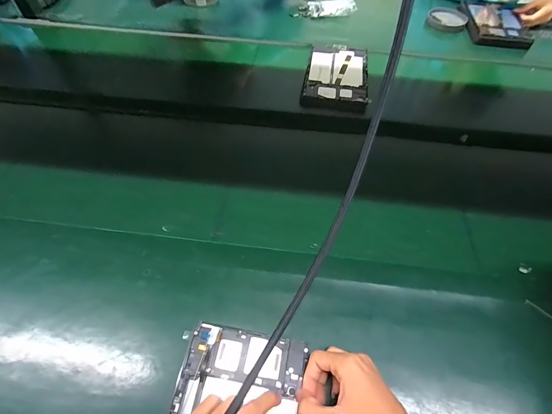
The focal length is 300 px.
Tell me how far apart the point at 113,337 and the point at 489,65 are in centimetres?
129.6

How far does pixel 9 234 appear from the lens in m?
0.490

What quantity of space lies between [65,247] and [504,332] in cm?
67.6

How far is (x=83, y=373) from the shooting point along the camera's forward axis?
1.257 feet

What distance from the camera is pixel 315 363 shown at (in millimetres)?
350

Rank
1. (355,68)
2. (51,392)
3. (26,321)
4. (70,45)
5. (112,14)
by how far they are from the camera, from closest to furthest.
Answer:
(51,392), (26,321), (355,68), (70,45), (112,14)

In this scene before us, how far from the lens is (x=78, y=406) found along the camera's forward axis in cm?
36.4

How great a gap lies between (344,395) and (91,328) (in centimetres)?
35.3

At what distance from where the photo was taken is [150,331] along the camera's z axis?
41.8 cm

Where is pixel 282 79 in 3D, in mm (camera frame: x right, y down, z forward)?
(21, -402, 937)

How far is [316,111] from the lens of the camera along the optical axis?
0.689 m

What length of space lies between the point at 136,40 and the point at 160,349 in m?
0.872

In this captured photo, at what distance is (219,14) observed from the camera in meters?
0.970

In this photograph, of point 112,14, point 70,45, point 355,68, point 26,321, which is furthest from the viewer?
point 112,14

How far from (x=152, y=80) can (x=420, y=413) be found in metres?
1.056

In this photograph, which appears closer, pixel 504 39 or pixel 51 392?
pixel 51 392

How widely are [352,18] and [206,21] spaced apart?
1.513 ft

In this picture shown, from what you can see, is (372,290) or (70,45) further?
(70,45)

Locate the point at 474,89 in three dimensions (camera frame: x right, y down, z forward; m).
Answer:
(0.744, -0.442, 1.110)

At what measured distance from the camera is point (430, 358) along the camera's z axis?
1.296ft

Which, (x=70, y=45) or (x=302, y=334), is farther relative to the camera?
(x=70, y=45)

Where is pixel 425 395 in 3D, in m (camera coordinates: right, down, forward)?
(0.189, 0.239, 0.375)

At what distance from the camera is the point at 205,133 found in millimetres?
917
